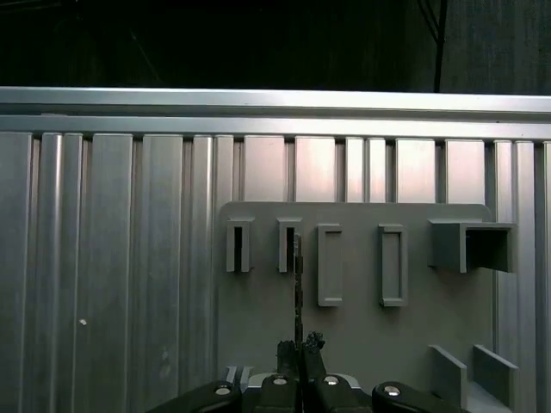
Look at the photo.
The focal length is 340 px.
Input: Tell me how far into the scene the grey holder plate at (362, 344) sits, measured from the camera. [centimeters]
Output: Around 25.5 centimeters.
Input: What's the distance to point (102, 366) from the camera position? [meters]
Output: Point (102, 366) sits about 0.259 meters away.
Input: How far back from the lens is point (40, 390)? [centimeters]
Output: The camera is 25.8 centimeters from point (40, 390).
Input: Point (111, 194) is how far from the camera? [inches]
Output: Somewhere near 10.4 inches.
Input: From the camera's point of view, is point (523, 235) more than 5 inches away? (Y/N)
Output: Y
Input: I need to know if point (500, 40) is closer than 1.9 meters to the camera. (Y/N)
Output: Y
